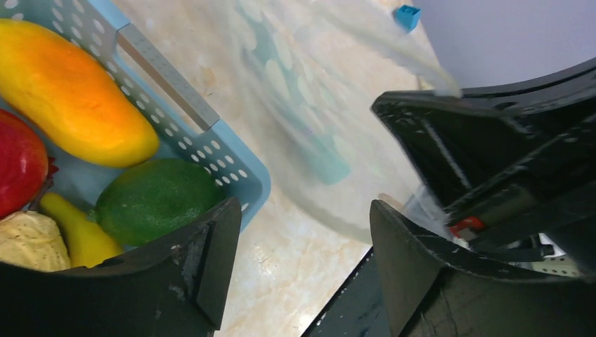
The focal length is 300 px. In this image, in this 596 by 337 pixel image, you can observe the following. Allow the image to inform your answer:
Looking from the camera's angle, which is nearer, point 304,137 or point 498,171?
point 498,171

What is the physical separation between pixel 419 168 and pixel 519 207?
0.197 ft

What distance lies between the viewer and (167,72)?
0.645 feet

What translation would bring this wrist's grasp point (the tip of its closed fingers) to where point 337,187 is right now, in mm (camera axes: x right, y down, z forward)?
(43, 5, 230)

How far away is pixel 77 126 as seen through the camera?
0.19m

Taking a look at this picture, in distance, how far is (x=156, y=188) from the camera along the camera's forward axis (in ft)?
0.65

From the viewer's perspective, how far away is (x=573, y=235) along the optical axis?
12.4 centimetres

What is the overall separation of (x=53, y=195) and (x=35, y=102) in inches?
2.64

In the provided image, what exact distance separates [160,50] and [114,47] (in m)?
0.09

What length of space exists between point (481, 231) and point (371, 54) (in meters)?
0.37

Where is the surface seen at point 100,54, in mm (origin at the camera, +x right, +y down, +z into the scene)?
(-144, -81, 213)

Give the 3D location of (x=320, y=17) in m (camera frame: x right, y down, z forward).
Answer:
(0.023, -0.202, 0.402)

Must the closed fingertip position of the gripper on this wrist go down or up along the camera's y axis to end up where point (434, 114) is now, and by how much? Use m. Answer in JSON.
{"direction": "up", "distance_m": 0.049}

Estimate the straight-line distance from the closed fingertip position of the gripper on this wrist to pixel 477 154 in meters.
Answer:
0.10

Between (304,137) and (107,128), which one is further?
(304,137)

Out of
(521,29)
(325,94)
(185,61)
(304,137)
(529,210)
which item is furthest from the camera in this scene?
(521,29)

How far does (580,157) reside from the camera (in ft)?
0.38

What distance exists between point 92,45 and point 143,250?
193 millimetres

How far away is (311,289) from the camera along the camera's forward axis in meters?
0.34

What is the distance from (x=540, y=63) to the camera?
0.51m

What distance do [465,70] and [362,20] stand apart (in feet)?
0.89

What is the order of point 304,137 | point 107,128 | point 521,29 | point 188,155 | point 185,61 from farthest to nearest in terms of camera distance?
point 521,29 > point 304,137 > point 185,61 > point 188,155 > point 107,128

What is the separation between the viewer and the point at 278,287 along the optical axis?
31.5cm

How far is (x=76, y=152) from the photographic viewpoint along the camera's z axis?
0.20 metres

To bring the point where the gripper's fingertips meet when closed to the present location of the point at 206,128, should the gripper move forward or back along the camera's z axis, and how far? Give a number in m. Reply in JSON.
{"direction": "forward", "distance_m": 0.062}

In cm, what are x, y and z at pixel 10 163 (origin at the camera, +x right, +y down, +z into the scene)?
(-15.8, -0.3, 16.2)

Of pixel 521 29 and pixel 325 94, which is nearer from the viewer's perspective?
pixel 325 94
